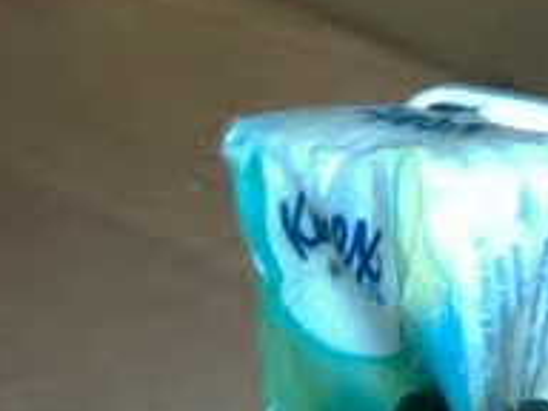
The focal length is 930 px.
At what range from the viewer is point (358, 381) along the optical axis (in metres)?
0.11

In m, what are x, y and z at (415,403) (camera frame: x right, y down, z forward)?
(0.014, 0.019, 0.091)

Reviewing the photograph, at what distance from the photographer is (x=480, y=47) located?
1.690 feet

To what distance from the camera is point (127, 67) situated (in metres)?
0.55

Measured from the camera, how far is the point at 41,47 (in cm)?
55.9

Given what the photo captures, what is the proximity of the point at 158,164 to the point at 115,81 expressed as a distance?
0.198 ft

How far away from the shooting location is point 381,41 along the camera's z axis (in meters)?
0.56

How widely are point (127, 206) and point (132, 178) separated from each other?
0.055 ft

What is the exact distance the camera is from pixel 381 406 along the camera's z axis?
10.7 centimetres

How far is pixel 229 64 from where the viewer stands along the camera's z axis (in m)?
0.55

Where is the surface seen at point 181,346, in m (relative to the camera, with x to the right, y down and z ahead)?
(-0.041, 0.066, 0.474)

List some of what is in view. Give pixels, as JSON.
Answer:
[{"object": "tissue pack", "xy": [415, 269]}]

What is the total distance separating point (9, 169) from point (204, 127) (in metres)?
0.10

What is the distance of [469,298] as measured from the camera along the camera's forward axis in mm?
93
